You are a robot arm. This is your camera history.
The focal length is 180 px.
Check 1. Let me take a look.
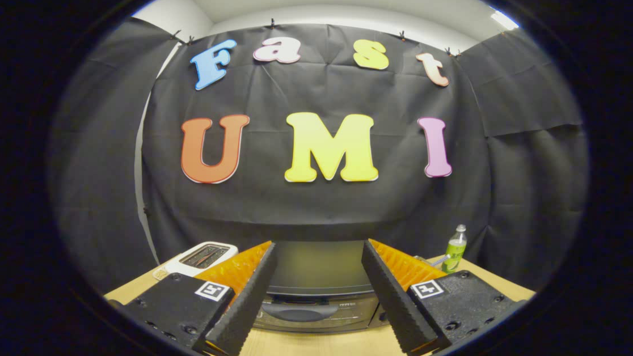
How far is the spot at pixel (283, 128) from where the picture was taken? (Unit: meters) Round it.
0.65m

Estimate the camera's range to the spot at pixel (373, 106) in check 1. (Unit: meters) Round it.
0.68m

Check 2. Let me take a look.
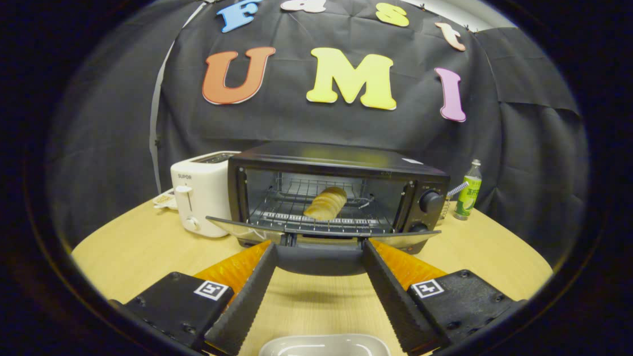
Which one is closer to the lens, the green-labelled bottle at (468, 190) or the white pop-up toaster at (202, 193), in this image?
The white pop-up toaster

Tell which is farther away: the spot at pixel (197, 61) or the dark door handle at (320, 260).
The spot at pixel (197, 61)

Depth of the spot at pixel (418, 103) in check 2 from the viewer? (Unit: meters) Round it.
0.63m

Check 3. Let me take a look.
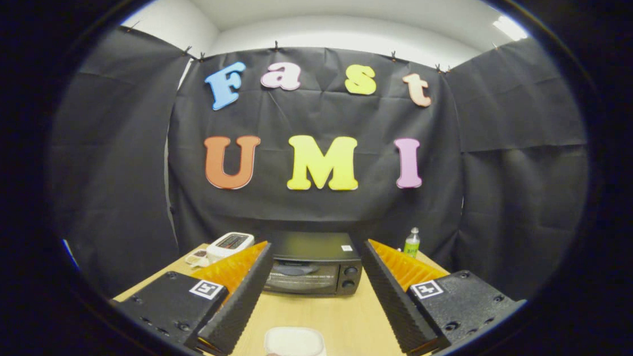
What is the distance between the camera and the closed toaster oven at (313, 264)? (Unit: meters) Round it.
0.45m

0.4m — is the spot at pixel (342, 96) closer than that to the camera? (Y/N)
N

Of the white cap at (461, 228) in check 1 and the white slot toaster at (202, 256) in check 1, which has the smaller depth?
The white slot toaster

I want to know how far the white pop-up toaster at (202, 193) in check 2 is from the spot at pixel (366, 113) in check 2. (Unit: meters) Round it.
0.63m

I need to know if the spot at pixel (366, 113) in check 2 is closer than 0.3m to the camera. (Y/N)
N

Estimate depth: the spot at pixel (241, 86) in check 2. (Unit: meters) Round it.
0.59m

